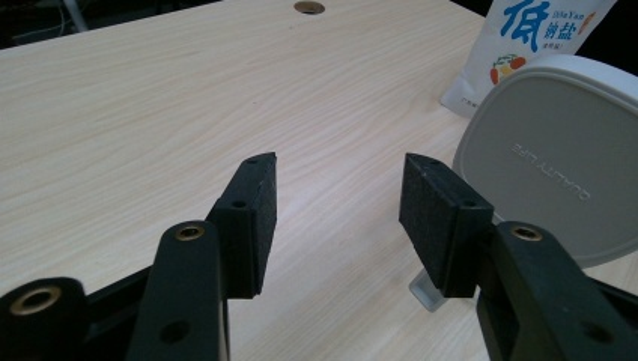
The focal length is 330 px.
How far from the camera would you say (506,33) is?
29.9 cm

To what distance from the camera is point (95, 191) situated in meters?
0.27

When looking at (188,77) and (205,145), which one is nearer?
(205,145)

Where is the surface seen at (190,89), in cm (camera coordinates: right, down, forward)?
(-14.2, -10.1, 35.9)

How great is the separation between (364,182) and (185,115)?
0.635 feet

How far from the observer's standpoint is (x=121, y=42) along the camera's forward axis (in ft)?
1.32

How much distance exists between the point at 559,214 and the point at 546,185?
1.3 centimetres

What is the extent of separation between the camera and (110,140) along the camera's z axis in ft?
0.99

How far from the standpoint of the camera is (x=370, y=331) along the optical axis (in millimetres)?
219

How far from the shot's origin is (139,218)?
254 mm

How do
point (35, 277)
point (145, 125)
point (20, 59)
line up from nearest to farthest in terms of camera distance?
point (35, 277)
point (145, 125)
point (20, 59)

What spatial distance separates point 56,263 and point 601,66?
318 mm

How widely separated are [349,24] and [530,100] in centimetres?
41.9

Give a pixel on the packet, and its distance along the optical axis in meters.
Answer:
(527,45), 0.297 meters

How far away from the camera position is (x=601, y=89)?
0.11 metres

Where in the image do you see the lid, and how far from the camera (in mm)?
(549,158), 128 mm

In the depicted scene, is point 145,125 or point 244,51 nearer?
point 145,125

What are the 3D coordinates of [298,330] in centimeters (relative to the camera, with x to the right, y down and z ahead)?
(-1.4, 9.9, 21.5)

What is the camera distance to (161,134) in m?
0.31
